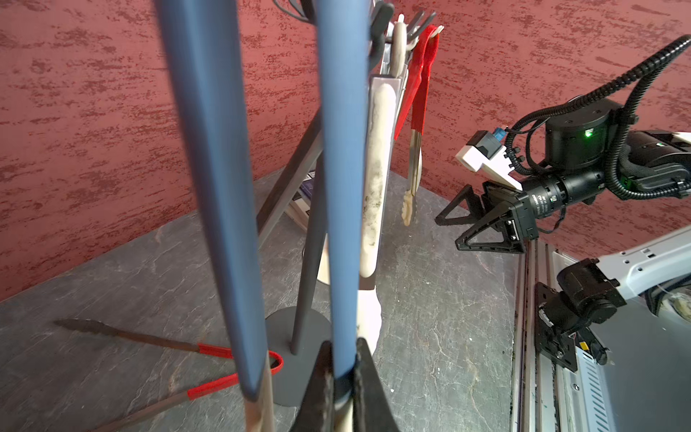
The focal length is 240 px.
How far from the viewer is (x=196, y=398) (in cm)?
32.1

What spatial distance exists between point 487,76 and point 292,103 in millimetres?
550

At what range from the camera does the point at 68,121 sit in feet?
1.101

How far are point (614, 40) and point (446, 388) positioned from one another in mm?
767

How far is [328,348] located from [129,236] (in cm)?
57.7

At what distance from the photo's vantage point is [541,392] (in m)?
0.423

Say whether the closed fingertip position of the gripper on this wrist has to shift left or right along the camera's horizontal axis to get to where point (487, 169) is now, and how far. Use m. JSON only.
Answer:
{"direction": "right", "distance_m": 0.201}

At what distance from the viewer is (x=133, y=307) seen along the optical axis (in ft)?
1.256

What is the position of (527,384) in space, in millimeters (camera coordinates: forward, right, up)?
(429, 327, -283)

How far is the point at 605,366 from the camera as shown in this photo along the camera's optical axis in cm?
48.7

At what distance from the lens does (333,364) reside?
0.076m

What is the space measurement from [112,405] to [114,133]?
359 mm

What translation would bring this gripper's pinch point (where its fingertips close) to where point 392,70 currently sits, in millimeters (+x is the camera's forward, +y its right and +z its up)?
(41, 28, 126)

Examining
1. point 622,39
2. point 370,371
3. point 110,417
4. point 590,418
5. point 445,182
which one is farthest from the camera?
point 445,182

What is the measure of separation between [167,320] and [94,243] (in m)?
0.210

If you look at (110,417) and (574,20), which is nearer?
(110,417)

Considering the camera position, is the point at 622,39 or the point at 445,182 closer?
the point at 622,39

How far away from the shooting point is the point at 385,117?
0.478ft

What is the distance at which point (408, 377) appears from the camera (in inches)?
15.58

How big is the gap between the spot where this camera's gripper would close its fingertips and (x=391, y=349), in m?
0.380

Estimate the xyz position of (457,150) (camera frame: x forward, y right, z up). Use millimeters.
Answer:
(803, 379, 197)

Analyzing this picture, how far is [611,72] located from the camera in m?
0.553

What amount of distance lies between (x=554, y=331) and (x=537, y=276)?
7.00 inches

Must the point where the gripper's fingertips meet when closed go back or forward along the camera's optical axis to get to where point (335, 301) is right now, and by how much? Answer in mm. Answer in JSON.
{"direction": "back", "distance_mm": 32}

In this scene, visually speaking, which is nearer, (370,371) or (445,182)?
(370,371)

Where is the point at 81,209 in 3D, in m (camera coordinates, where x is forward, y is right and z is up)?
(0.397, -0.429, 0.007)

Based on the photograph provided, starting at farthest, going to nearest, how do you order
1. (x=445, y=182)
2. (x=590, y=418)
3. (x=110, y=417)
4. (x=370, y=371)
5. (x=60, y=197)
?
(x=445, y=182)
(x=590, y=418)
(x=60, y=197)
(x=110, y=417)
(x=370, y=371)
